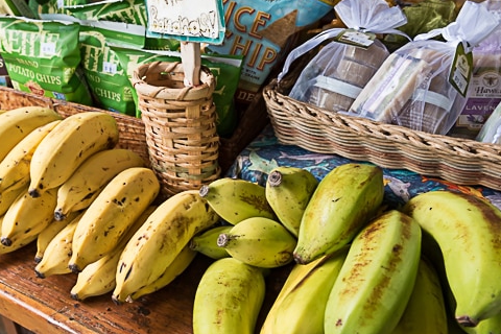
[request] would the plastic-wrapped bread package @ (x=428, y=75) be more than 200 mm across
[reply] no
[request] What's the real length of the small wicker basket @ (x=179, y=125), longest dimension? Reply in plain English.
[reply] 134 mm, roughly.
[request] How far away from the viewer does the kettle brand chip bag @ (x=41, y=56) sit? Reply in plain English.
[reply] Close to 755 mm.
